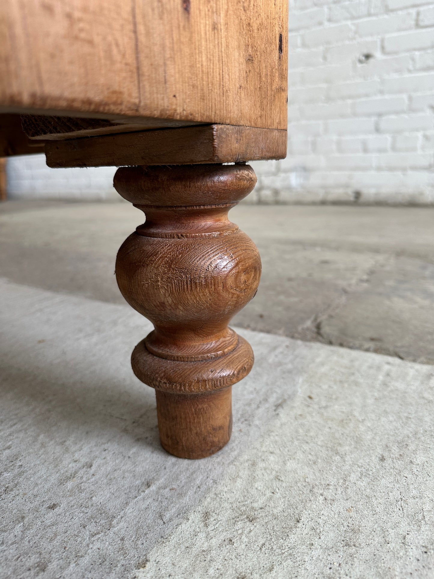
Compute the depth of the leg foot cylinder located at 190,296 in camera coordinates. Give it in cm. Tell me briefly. 33.2 cm, roughly.
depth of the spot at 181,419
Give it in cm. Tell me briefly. Looks like 38.0 cm.
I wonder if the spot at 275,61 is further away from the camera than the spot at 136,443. No.
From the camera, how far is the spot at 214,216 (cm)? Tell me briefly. Estimated at 34.7 cm.
